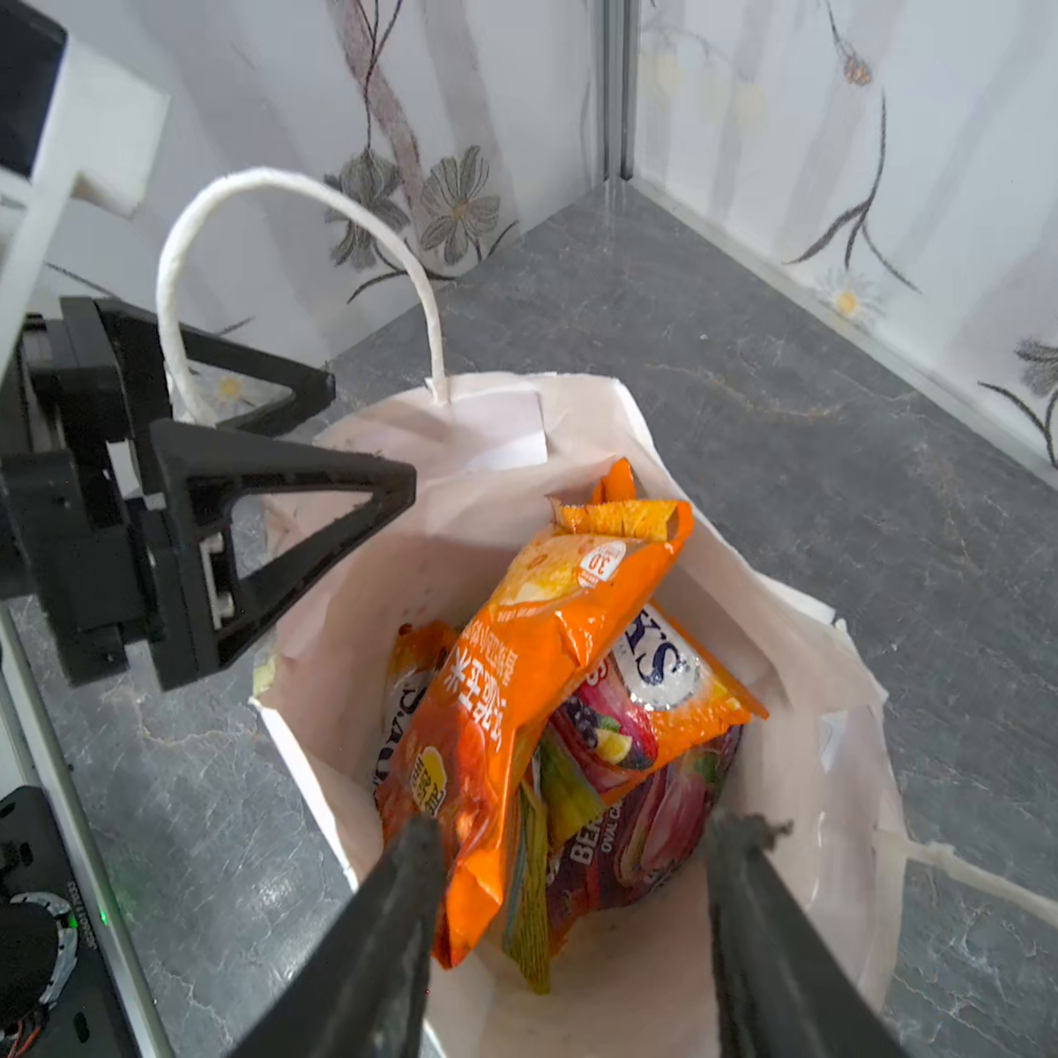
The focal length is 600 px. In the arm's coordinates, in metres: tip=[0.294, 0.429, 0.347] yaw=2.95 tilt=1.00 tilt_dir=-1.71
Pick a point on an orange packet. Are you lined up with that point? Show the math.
Orange packet: pixel (523, 659)
Going straight down, the gripper lands at: (597, 871)
Error right in the image ≈ -0.020 m
Error up in the image ≈ 0.058 m
Image right, in the arm's axes = (cos(yaw), sin(yaw)) = (cos(2.95), sin(2.95)) = (-0.982, 0.190)
Image up, in the arm's axes = (-sin(yaw), cos(yaw)) = (-0.190, -0.982)
Move = error right × image right + error up × image up = -0.020 × (-0.982, 0.190) + 0.058 × (-0.190, -0.982) = (0.009, -0.061) m
Goal = tip + move = (0.294, 0.429) + (0.009, -0.061) = (0.303, 0.368) m
Distance to move = √(0.009² + (-0.061)²) = 0.062 m
Lined up (within 0.02 m)? 0.062 ≥ 0.02, so no
